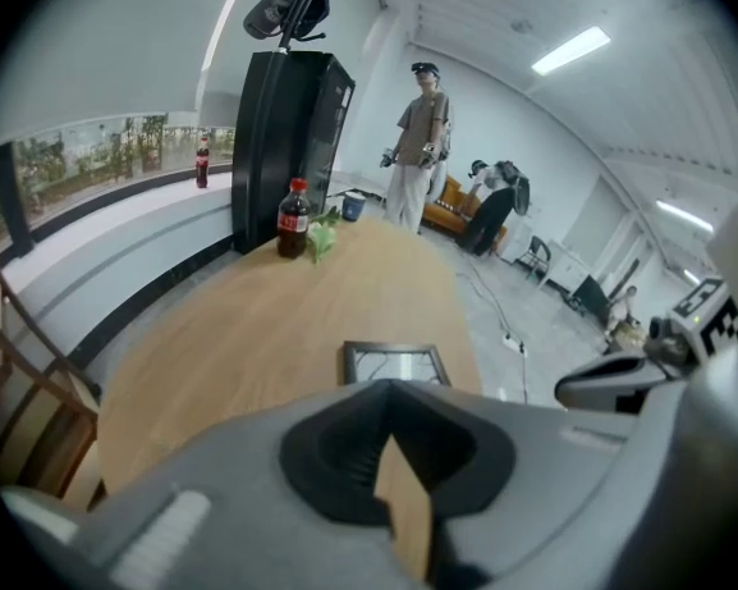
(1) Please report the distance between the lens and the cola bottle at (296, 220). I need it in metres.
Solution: 0.317 m
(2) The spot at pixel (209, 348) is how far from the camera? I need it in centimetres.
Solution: 19.1 cm
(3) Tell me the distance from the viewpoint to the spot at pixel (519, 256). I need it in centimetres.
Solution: 274.2 cm
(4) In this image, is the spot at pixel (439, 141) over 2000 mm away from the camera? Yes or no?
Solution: no
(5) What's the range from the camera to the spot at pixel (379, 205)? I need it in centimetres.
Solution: 267.2 cm
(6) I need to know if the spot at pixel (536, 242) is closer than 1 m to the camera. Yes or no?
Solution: no
